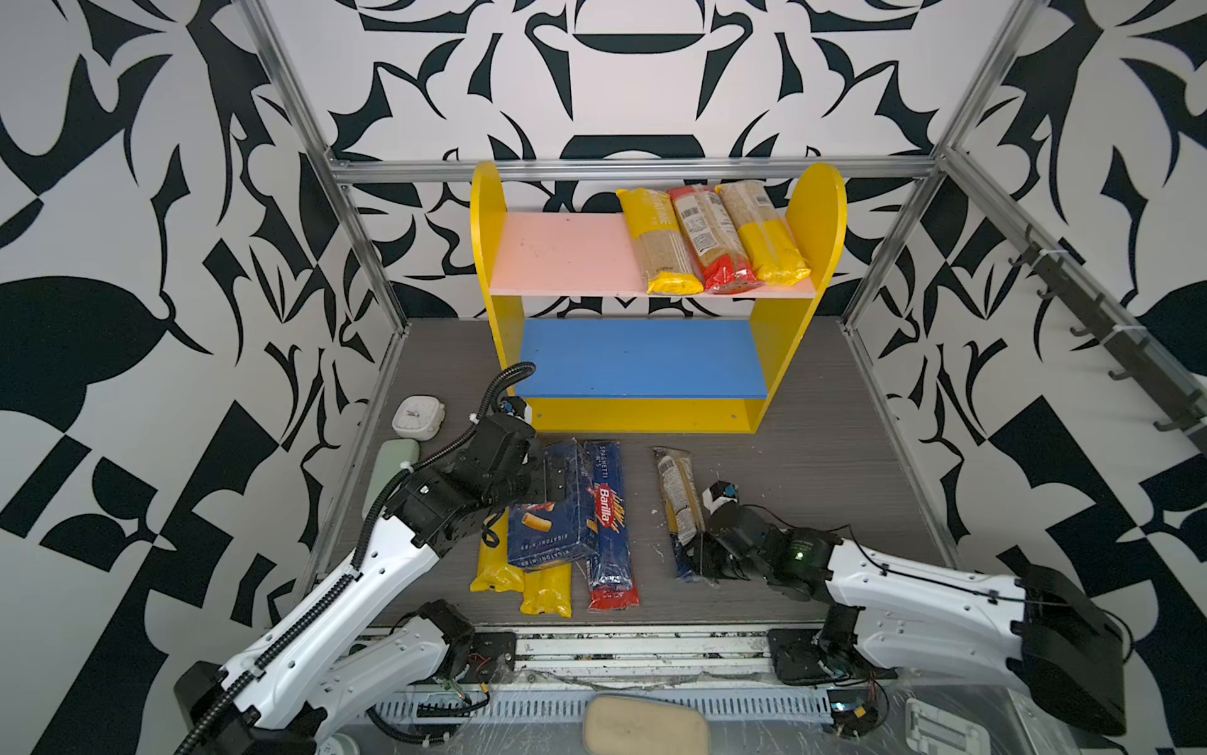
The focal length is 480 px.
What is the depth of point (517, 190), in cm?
98.6
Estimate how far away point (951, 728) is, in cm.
68.3
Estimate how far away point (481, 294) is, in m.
0.715
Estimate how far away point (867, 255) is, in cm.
113.4
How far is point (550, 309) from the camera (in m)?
1.250
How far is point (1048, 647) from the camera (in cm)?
41.4
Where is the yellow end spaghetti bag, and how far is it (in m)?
(775, 252), 0.719 m
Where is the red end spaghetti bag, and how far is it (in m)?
(715, 240), 0.729 m
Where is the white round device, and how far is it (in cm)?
(416, 417), 100.1 cm
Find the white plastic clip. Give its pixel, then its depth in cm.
(930, 730), 67.7 cm
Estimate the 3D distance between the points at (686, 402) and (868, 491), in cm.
39.7
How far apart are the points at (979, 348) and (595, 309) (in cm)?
81.6
